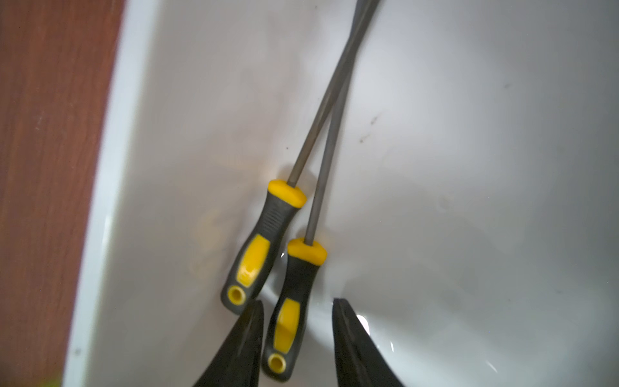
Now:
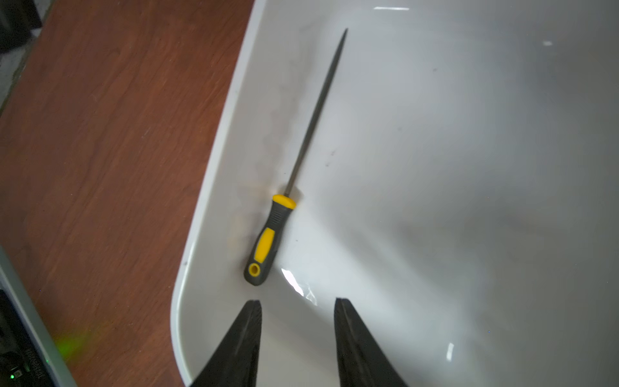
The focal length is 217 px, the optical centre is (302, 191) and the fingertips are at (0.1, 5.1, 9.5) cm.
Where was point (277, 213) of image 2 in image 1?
[275, 213]
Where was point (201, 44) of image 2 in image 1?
out of view
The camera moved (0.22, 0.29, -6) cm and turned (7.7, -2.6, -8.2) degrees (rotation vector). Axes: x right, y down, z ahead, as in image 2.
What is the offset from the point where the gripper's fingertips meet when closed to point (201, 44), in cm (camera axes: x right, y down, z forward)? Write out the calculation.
In image 1: out of view, so can't triangulate
Depth: about 18.0 cm
Right of the camera: about -8.3 cm
Down from the camera: about -11.4 cm
From the fingertips = (right, down, depth) - fingertips = (-8.3, -11.4, 18.0) - (0.1, 5.1, 9.5) = (-8.4, -16.5, 8.5) cm
Between the fingers? no
